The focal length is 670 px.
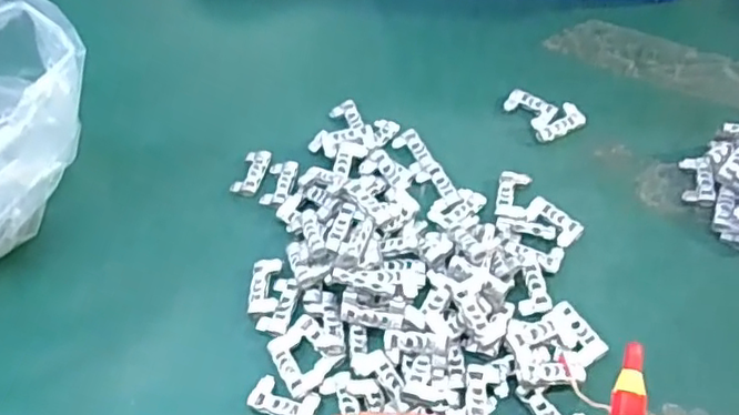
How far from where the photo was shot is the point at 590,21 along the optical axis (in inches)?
17.69

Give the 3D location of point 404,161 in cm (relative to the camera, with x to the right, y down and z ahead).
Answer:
(2.0, -2.6, 38.2)

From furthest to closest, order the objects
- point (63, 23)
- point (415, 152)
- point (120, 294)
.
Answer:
point (415, 152), point (120, 294), point (63, 23)

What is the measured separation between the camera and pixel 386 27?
1.522 feet

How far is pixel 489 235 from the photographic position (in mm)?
335

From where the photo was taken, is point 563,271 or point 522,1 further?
point 522,1

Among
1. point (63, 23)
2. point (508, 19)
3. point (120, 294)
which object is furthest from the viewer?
point (508, 19)

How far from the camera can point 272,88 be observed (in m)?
0.43

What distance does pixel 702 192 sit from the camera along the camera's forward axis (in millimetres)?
354

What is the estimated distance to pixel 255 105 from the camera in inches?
16.73

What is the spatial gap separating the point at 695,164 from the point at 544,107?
88mm

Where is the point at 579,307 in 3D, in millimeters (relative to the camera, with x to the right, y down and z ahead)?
(101, 48, 322)

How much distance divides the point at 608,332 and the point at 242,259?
0.607 feet

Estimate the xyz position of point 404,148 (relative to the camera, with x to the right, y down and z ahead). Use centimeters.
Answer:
(2.0, -3.4, 38.8)

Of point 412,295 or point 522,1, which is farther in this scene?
point 522,1

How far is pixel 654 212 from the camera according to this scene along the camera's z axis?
35.4 centimetres

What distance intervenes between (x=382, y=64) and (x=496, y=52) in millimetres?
75

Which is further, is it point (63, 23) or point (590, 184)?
point (590, 184)

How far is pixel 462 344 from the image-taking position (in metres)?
0.31

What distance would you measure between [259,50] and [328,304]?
0.690ft

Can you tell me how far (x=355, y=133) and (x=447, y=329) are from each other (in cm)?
13.4

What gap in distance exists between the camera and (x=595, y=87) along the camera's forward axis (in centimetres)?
41.2

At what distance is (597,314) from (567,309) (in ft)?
0.05
